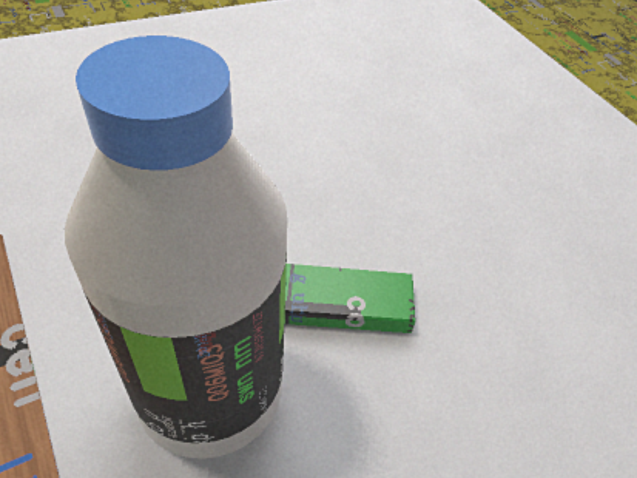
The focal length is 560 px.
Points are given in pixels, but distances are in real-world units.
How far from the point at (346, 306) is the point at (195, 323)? approximately 11.1 centimeters
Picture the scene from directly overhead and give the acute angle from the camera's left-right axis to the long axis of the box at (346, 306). approximately 3°
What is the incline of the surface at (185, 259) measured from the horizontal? approximately 62°
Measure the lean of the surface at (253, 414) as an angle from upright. approximately 0°
